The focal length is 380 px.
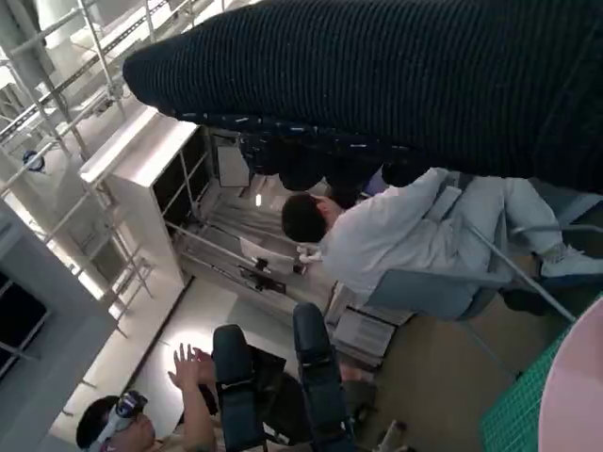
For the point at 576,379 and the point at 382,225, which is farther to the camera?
the point at 382,225

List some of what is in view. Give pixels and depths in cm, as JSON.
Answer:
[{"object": "seated person", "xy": [396, 234], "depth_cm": 130.6}]

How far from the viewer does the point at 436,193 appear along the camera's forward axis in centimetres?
130.1

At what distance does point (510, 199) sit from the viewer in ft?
4.711

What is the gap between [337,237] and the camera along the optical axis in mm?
1365

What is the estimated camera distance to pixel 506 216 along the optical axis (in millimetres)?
1452

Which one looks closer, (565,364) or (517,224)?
(565,364)

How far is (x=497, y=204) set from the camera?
1.399 m

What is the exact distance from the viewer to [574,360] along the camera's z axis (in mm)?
287

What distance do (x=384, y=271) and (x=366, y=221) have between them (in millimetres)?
182

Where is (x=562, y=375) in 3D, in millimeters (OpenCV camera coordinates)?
(199, 115, 288)

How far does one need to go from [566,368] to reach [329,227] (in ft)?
3.838

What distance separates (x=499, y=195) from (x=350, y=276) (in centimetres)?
64.5

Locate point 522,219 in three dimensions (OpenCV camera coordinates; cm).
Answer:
(83.2, -1.8, 141.4)

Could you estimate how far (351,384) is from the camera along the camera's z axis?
3.599 metres

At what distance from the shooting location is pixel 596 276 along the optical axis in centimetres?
132.1
